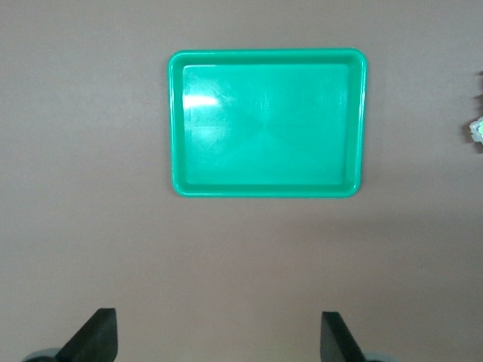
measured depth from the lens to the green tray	0.634 metres
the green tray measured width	0.339 metres
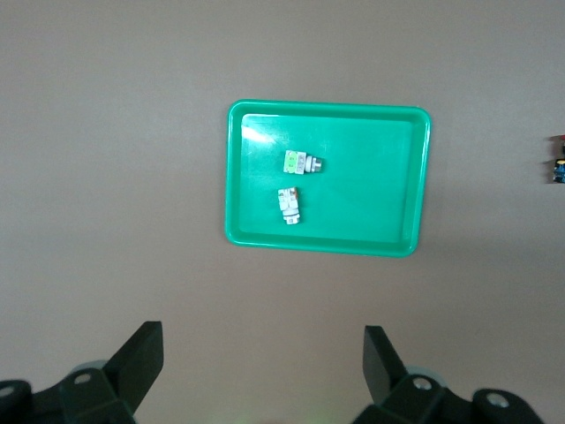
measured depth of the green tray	0.600 metres
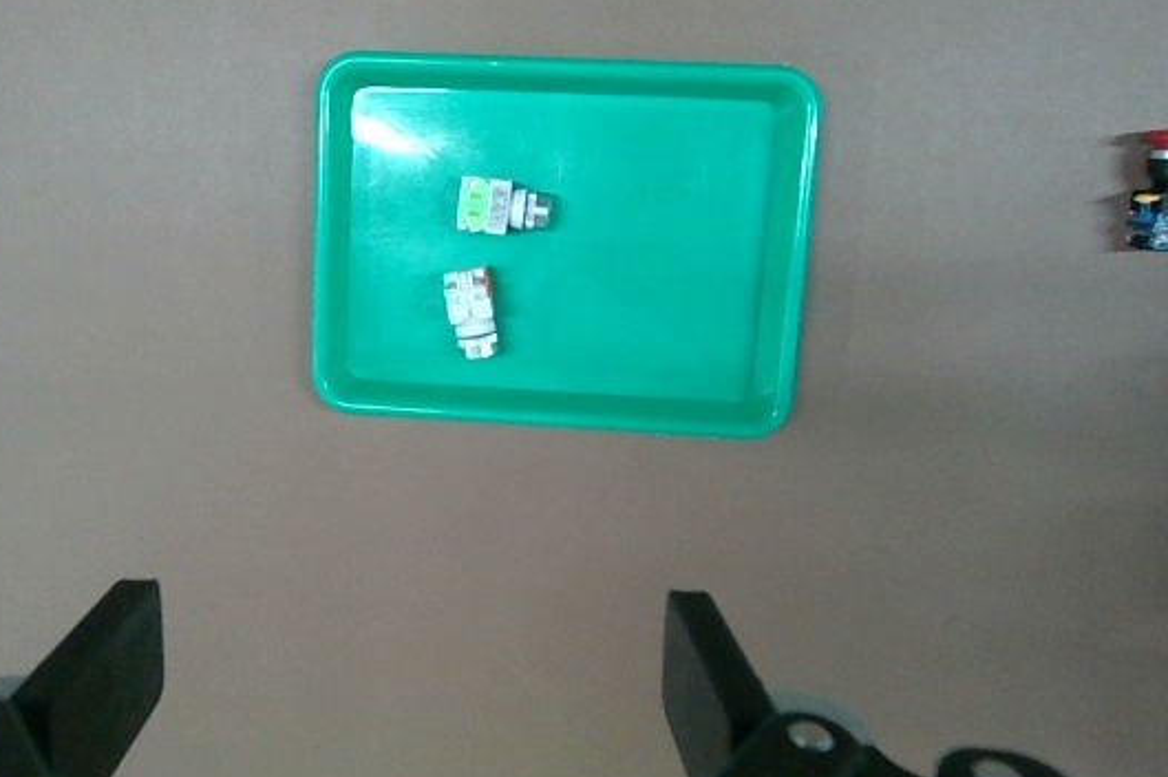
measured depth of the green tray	0.609 metres
